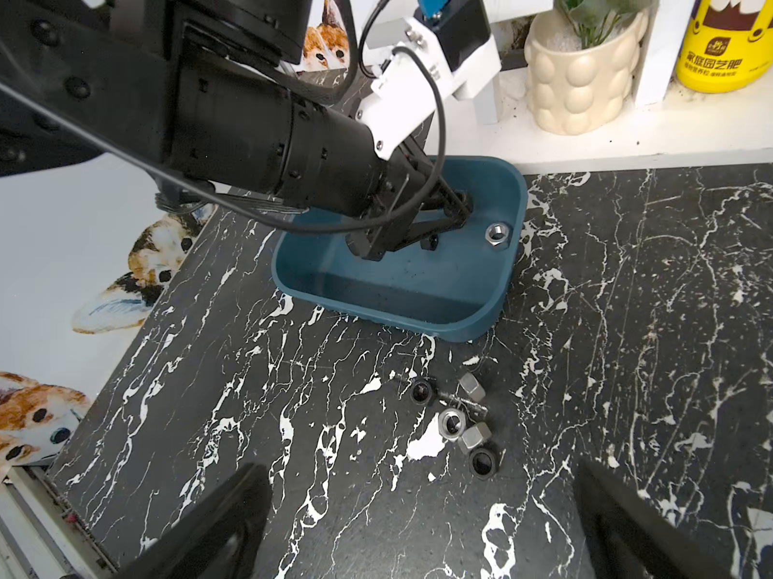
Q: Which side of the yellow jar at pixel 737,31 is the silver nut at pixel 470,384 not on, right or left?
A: right
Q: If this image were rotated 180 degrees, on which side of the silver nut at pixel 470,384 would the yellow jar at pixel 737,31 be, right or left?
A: left
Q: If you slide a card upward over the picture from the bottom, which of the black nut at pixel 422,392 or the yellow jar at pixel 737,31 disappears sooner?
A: the black nut
